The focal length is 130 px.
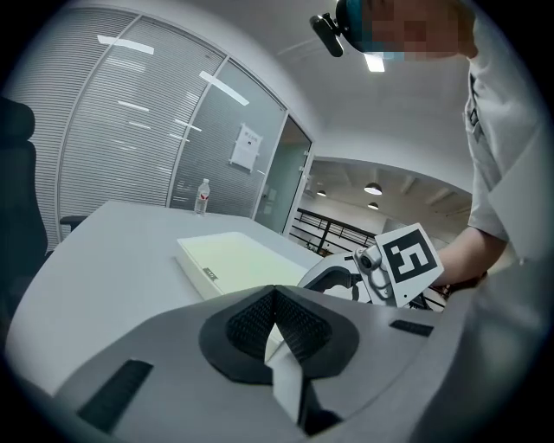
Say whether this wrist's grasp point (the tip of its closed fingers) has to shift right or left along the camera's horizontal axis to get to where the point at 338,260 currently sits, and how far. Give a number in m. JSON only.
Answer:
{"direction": "right", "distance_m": 0.093}

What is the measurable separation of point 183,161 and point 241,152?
2.162ft

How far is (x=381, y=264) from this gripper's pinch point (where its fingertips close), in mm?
128

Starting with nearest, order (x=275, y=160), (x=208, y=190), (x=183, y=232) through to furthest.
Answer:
1. (x=183, y=232)
2. (x=208, y=190)
3. (x=275, y=160)

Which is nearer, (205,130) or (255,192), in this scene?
(205,130)

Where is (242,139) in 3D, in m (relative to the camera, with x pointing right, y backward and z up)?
(-0.371, -1.355, 0.979)

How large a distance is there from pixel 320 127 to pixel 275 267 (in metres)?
3.111

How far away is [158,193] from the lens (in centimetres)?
93.8

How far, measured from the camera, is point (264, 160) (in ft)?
5.517

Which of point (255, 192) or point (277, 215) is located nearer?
point (255, 192)

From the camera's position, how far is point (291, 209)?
2597mm

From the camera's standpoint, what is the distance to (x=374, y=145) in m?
1.753

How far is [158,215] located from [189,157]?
2.688ft

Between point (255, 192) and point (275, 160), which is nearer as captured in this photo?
point (255, 192)

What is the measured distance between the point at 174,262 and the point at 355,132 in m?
3.082

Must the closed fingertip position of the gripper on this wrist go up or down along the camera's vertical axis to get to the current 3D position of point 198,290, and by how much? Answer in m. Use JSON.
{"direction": "down", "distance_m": 0.087}

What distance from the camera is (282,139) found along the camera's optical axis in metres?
1.987

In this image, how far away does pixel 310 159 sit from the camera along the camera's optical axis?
8.010 feet

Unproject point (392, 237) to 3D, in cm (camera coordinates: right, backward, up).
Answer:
(15.2, -13.4, -1.9)

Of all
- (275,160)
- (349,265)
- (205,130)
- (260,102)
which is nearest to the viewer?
(349,265)

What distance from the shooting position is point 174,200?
107.3cm

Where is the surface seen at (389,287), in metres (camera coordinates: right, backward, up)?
(0.139, -0.118, -0.078)

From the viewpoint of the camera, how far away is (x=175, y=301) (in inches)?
7.32

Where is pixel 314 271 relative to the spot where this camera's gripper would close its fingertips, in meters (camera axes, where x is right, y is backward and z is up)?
(0.056, -0.087, -0.024)

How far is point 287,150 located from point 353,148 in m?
1.231

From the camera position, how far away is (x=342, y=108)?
6.966 ft

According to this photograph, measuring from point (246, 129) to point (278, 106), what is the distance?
0.698 meters
